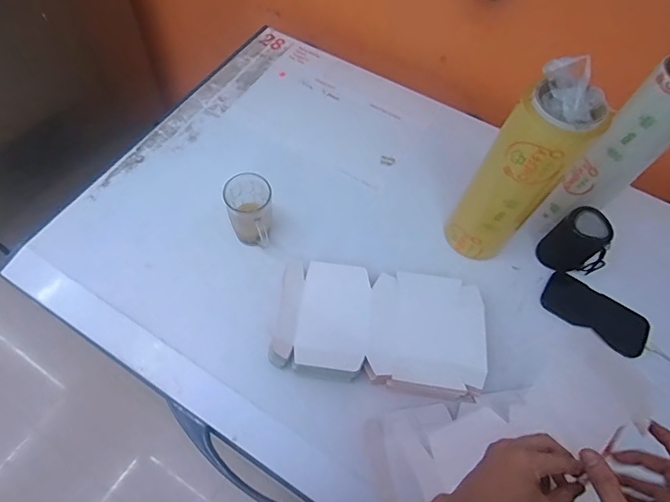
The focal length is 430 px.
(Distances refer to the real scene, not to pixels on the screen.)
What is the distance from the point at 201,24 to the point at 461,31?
0.700 metres

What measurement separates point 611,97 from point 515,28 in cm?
22.4

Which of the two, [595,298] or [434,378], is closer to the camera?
[434,378]

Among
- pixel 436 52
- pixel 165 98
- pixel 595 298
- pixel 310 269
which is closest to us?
pixel 310 269

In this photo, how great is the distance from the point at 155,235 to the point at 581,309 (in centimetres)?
76.5

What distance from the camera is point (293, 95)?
98.0 cm

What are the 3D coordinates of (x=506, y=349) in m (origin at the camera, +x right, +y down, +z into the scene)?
(0.273, 0.157, 0.717)

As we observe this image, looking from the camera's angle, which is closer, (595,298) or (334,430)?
(334,430)

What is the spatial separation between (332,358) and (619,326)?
0.507 meters

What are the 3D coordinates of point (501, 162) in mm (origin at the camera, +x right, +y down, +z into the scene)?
(228, -122, 617)

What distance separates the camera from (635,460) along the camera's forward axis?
47.2 centimetres

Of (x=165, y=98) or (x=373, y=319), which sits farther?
(x=165, y=98)

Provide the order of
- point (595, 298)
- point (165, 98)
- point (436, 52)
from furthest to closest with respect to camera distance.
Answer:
1. point (165, 98)
2. point (436, 52)
3. point (595, 298)

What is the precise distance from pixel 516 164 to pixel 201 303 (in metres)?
0.528

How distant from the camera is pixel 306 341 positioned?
66.0 cm

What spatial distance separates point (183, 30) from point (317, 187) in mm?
712

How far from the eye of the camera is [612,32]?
0.774 m

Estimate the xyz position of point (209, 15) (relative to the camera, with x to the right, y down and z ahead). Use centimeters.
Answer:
(-34.0, -63.5, 114.5)

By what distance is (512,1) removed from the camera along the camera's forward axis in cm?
80.8

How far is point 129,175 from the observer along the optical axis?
82.5cm

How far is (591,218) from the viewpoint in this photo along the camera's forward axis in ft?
2.431

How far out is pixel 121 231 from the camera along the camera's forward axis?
76.5 centimetres

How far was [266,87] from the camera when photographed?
0.980m
